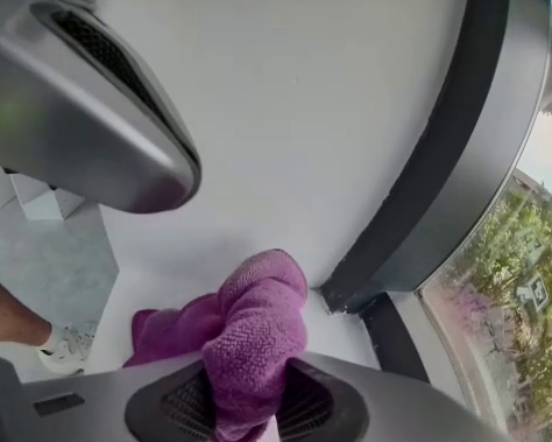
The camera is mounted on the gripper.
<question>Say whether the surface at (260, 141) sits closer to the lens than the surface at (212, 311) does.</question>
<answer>no</answer>
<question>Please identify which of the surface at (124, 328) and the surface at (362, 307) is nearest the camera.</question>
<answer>the surface at (124, 328)</answer>
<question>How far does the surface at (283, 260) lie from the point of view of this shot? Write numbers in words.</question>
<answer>eleven centimetres</answer>
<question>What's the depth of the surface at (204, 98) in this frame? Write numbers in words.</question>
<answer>ten centimetres</answer>
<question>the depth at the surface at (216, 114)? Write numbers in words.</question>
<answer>ten centimetres</answer>
